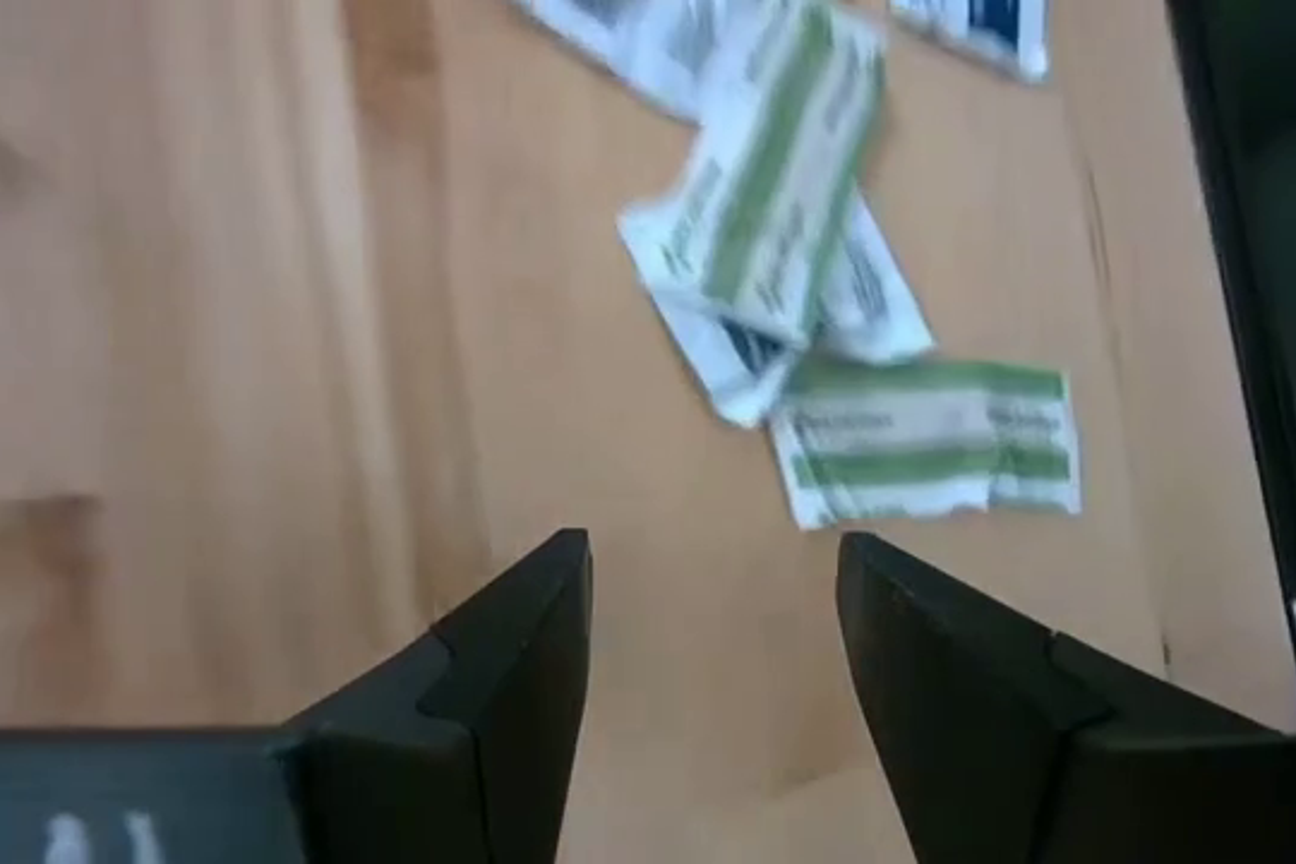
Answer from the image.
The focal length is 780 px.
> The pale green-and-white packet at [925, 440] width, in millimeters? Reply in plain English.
The breadth of the pale green-and-white packet at [925, 440] is about 34 mm.
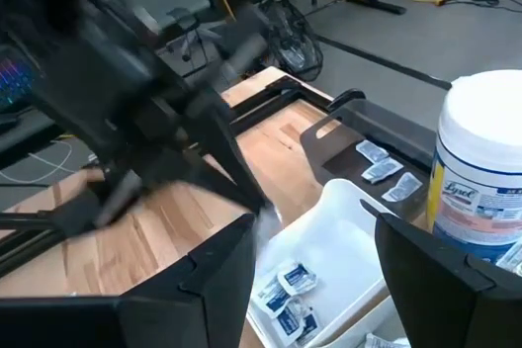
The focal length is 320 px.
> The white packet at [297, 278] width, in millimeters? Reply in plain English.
The breadth of the white packet at [297, 278] is about 48 mm.
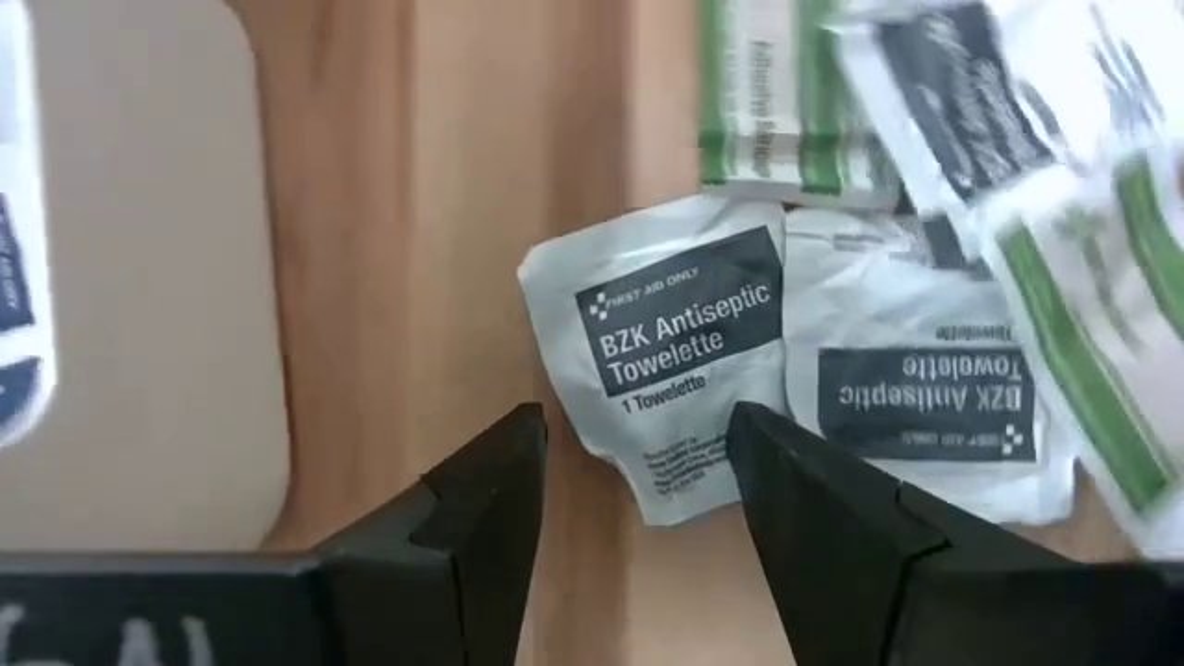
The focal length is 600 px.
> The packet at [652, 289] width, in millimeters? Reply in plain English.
The breadth of the packet at [652, 289] is about 41 mm.
